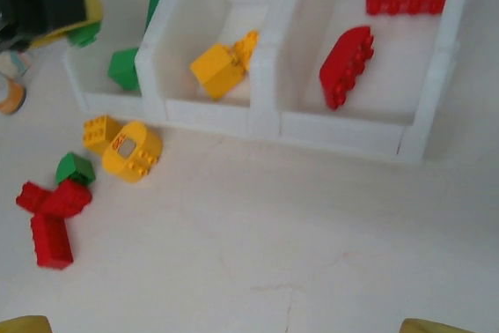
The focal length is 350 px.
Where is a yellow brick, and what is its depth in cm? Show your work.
Position in the image: (218, 70)
Opposite edges: (201, 84), (236, 56)
Size in pixels = √((236 - 201)² + (84 - 56)²) = 45 px
Actual size ≈ 4.2 cm
Depth = focal length · actual size / size in pixels = 350 · 4.2 / 45 = 32.7 cm
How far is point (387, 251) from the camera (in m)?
0.258
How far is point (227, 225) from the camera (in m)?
0.320
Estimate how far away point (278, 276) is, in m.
0.287
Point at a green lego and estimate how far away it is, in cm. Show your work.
Position in the image: (76, 168)
Opposite edges: (57, 168), (92, 170)
Size in pixels = √((92 - 57)² + (170 - 168)²) = 35 px
Actual size ≈ 3.8 cm
Depth = focal length · actual size / size in pixels = 350 · 3.8 / 35 = 38.0 cm
